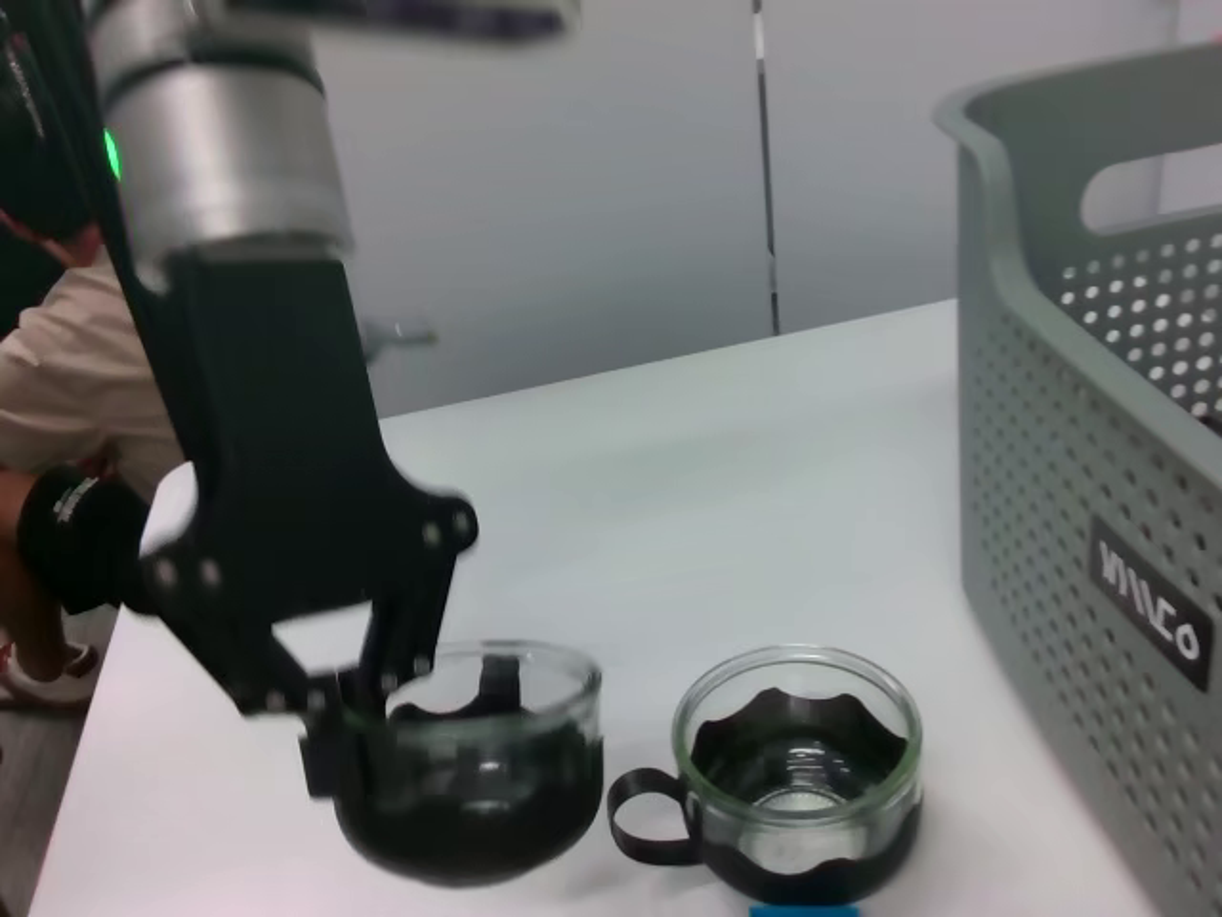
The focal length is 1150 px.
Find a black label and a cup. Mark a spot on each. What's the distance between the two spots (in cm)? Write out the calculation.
Black label: at (1138, 591), depth ≈ 30.1 cm
Cup: at (795, 740), depth ≈ 39.0 cm
Offset in the image plane ≈ 9.6 cm
Depth offset = 39.0 - 30.1 = 8.9 cm
Distance = √(offset in the image plane² + depth offset²) = √(9.6² + 8.9²) = 13.1 cm
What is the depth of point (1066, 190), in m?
0.420
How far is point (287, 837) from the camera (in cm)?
41.0
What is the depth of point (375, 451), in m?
0.308
